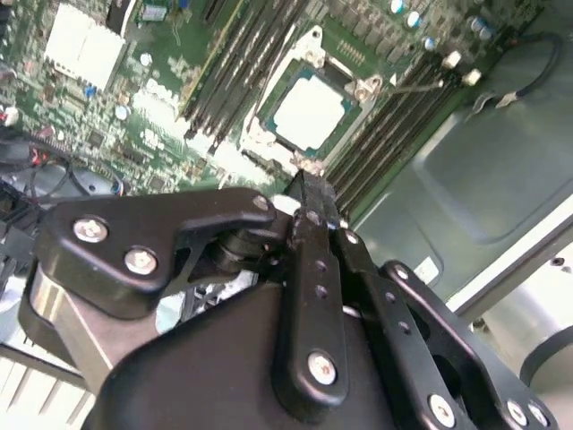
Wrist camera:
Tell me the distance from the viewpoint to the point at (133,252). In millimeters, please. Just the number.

73

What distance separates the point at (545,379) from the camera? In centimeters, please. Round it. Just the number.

29

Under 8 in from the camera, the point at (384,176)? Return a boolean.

False

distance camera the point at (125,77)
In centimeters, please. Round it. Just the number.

27

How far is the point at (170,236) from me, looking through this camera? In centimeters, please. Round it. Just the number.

8

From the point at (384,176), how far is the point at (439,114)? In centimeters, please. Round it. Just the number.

6

